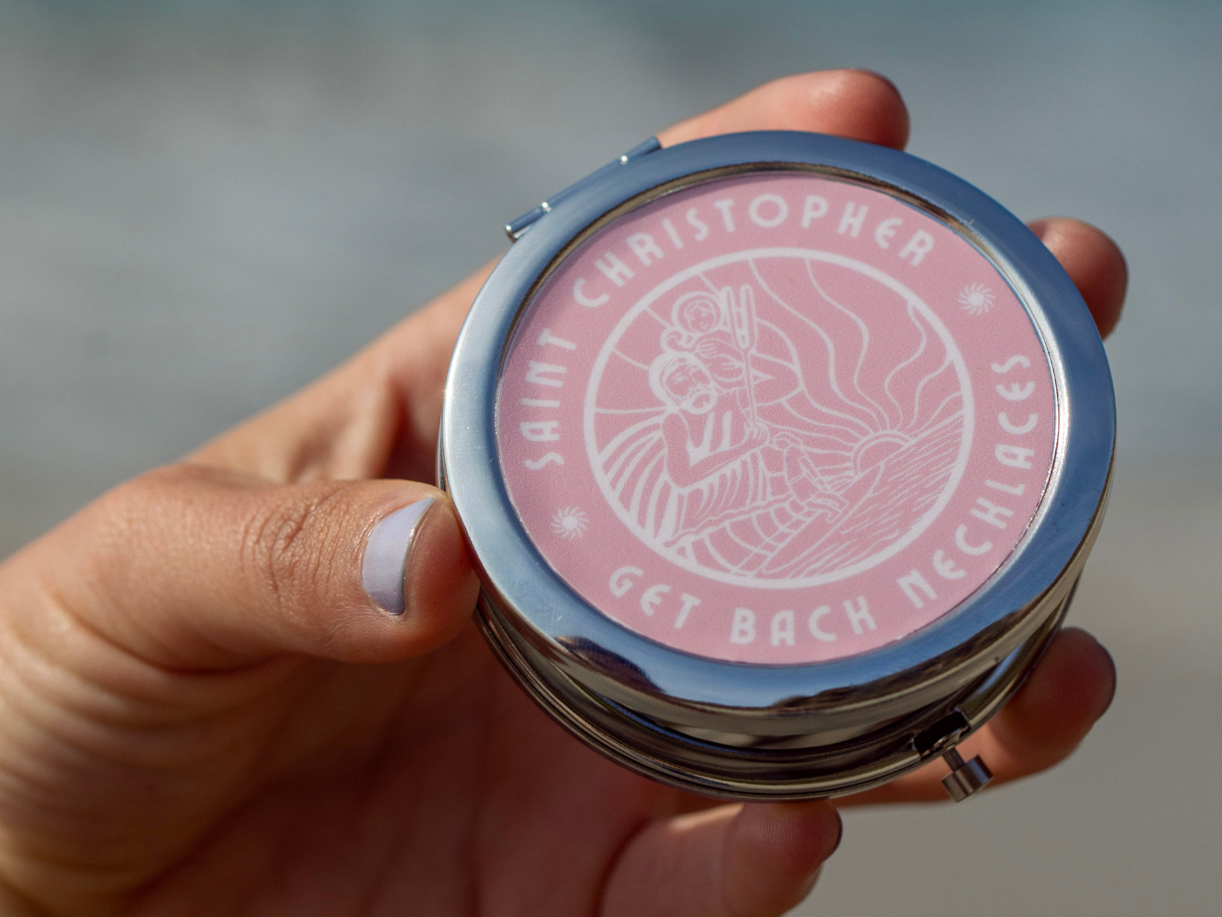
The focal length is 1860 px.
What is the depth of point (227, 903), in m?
0.252
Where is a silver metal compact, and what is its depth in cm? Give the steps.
Position in the image: (774, 459)
Edge pixels: (702, 143), (851, 787)
Size in the image = √((851 - 702)² + (787 - 143)²) = 661 px
True size ≈ 6.7 cm
Depth = focal length × true size / size in the image = 1860 × 6.7 / 661 = 18.9 cm
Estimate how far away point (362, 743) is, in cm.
26.2
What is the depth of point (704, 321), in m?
0.194
